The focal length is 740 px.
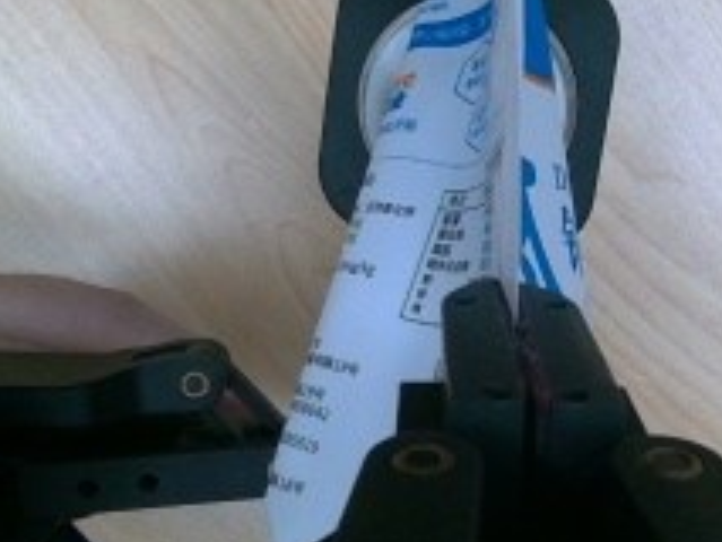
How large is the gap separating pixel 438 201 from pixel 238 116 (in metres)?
0.15

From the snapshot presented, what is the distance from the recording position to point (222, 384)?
0.452 feet

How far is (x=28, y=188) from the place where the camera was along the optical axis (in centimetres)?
29.1

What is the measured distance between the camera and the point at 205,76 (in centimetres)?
28.1

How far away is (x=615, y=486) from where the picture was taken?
0.07 meters

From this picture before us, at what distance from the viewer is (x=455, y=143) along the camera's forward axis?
0.15m

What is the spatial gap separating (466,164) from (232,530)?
0.20 metres

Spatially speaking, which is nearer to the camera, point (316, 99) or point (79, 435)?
point (79, 435)

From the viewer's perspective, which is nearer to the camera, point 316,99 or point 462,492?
point 462,492

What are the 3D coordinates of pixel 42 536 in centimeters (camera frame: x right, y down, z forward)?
(-5.9, 4.9, 14.0)

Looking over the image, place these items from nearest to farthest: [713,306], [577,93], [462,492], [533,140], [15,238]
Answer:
[462,492]
[533,140]
[577,93]
[713,306]
[15,238]

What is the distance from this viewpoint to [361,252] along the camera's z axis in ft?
0.50

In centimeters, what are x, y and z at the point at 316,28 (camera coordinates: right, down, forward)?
(-1.5, -8.8, 27.6)

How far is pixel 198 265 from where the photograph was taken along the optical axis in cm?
28.6

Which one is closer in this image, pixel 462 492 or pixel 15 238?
pixel 462 492

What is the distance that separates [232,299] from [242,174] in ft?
0.15

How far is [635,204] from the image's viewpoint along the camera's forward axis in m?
0.27

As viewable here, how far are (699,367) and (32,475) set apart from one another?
0.765 ft

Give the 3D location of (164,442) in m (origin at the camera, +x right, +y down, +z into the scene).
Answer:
(-0.036, 0.032, 0.141)

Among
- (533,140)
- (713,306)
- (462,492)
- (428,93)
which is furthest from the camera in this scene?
(713,306)

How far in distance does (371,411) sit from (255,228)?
0.538 ft

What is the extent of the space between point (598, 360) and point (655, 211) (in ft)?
0.67

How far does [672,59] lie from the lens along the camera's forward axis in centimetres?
26.5
